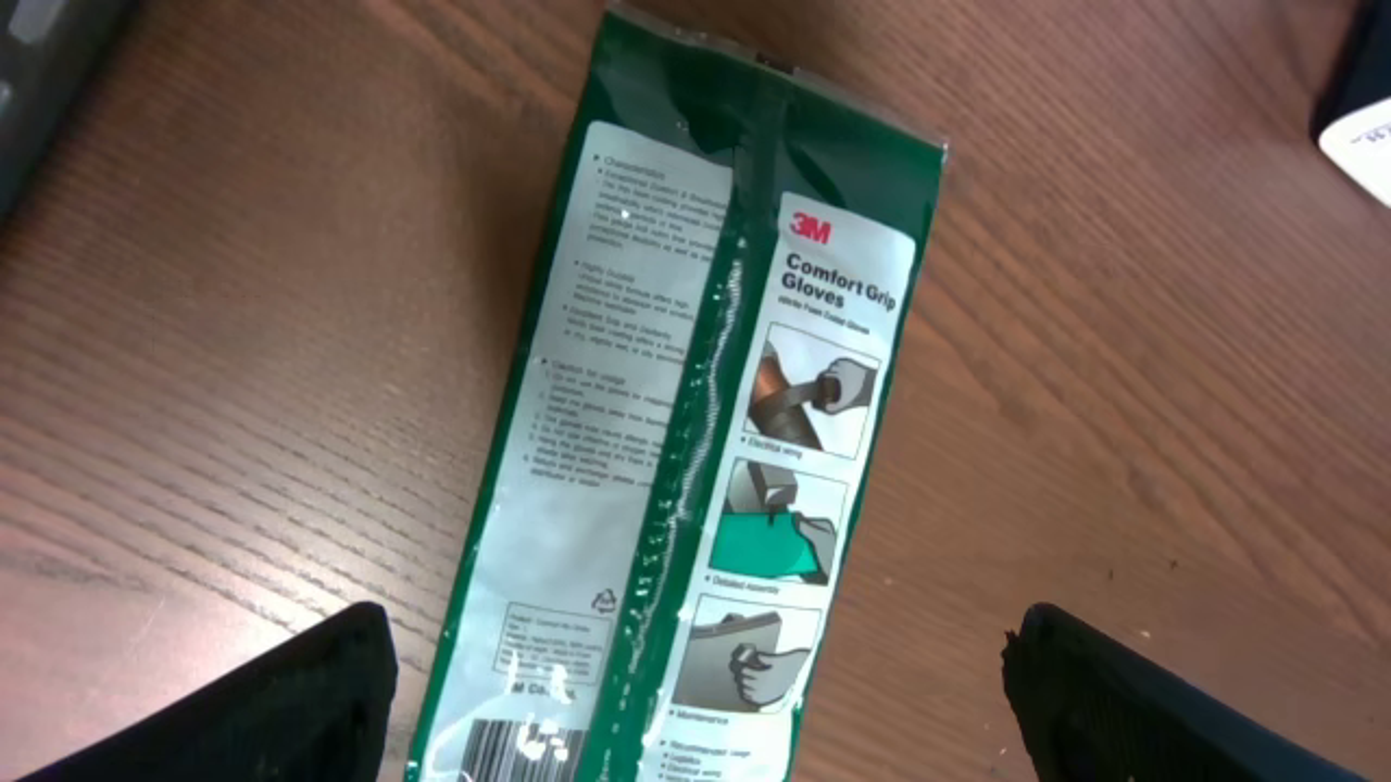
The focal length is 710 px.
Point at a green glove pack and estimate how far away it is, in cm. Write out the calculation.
Position in the image: (735, 237)
Opposite edges: (507, 391), (863, 482)
Span in pixels = √((863 − 507)² + (482 − 391)²) = 367 px
Physical span ≈ 13.2 cm
Distance = focal length × physical span ÷ span in pixels = 710 × 13.2 ÷ 367 = 25.5 cm
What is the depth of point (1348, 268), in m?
0.358
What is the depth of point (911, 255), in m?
0.268
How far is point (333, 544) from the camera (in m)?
0.221
